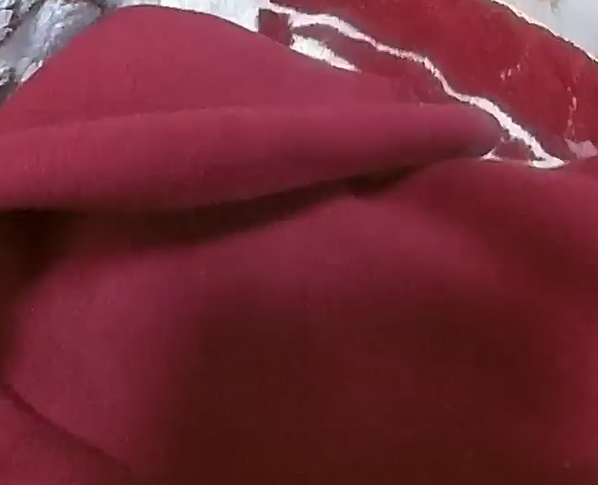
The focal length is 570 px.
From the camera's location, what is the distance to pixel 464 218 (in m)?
0.122

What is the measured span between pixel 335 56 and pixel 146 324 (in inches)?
6.01

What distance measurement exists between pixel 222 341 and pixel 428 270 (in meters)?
0.043

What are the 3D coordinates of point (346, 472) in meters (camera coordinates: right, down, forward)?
(0.008, 0.038, 0.090)

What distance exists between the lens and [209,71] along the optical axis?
13.7 centimetres

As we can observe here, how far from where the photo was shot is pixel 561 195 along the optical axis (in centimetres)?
11.7

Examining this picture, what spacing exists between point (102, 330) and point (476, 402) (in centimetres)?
7.0

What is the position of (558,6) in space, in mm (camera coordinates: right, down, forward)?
(142, -132, 272)

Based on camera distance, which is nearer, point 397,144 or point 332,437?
point 332,437

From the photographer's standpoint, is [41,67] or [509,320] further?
[41,67]

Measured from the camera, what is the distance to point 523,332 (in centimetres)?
10.4

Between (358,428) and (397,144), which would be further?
(397,144)

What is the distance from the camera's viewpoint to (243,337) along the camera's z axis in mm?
103

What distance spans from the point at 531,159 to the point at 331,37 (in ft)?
0.301

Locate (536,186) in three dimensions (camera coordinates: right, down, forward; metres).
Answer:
(0.053, -0.013, 0.121)

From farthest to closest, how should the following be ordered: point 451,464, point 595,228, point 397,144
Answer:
point 397,144 → point 595,228 → point 451,464

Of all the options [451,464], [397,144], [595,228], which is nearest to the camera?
[451,464]

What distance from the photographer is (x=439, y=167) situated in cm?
13.4

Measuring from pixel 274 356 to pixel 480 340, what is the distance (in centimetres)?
3.9

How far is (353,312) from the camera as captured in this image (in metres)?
0.108

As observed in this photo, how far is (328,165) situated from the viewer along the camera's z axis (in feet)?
0.398

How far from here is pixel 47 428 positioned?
9.2 centimetres

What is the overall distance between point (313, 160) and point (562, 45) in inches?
8.58
